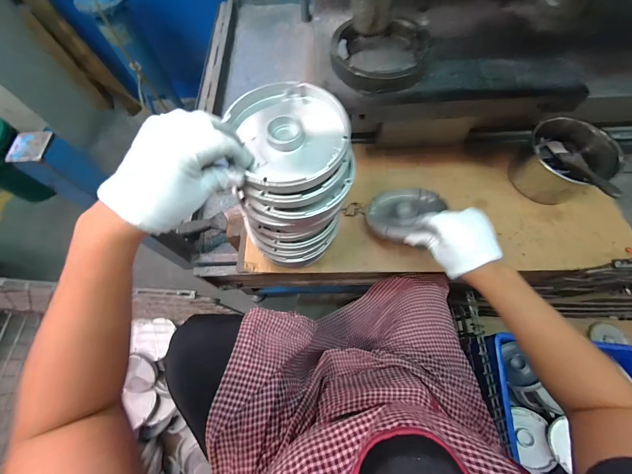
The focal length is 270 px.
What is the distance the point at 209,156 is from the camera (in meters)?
0.248

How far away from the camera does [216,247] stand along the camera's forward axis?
681 mm

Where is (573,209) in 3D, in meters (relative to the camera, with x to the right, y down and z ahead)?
(0.511, -0.054, 0.537)

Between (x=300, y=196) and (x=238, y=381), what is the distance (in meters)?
0.294

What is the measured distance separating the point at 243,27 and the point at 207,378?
1180 millimetres

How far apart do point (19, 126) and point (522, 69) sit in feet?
7.365

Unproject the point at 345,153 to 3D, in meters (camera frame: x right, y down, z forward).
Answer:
(0.032, -0.091, 0.294)

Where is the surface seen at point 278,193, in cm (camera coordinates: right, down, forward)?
(-4.0, -4.7, 29.0)

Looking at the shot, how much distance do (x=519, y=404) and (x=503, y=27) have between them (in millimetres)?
983

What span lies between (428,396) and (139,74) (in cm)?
173.0

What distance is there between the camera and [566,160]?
0.509 m

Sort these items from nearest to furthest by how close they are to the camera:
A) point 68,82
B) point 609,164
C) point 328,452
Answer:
point 328,452, point 609,164, point 68,82

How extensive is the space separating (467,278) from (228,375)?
1.241 feet

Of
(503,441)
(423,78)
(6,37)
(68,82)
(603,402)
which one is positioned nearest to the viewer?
(603,402)

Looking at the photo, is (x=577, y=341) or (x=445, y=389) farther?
(x=445, y=389)

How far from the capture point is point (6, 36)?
1.301 meters

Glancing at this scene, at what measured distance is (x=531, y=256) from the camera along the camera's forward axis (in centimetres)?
50.2

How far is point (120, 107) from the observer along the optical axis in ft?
5.824

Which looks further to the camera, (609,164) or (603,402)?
(609,164)

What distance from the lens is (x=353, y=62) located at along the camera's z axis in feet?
1.546

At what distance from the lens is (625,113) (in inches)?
43.32

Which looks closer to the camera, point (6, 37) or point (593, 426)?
point (593, 426)

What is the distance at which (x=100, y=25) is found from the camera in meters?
1.128
